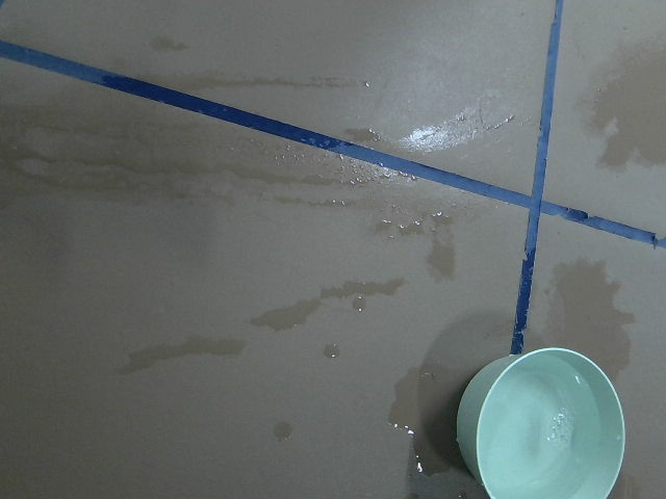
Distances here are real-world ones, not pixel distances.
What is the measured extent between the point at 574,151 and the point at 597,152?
24 mm

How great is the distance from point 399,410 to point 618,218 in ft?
0.82

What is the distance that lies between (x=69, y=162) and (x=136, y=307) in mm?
97

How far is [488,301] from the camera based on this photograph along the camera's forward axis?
36.7 cm

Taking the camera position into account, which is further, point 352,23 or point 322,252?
point 352,23

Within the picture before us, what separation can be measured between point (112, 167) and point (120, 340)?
10.6 cm

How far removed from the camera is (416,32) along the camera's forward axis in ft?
1.22

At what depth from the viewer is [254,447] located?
0.31 metres

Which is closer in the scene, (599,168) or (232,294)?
(232,294)

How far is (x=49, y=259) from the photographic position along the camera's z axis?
0.28 meters

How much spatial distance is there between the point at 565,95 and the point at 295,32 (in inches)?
9.15

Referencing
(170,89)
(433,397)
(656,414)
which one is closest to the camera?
(170,89)

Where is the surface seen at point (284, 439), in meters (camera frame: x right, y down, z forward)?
(-0.032, 0.122, 0.315)

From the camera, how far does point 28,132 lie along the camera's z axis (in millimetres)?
288

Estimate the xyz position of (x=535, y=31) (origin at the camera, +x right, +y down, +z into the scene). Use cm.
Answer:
(16.8, -18.4, 40.3)

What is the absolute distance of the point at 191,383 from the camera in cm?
30.2

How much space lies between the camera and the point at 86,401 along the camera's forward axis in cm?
28.5

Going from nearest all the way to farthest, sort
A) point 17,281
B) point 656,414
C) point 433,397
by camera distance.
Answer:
point 17,281 → point 433,397 → point 656,414

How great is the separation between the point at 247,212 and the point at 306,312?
78 millimetres

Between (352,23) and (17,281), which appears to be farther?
(352,23)

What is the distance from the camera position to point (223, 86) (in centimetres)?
32.4

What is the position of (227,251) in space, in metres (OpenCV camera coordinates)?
(-0.069, -0.001, 0.316)

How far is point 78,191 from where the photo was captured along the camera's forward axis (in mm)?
293
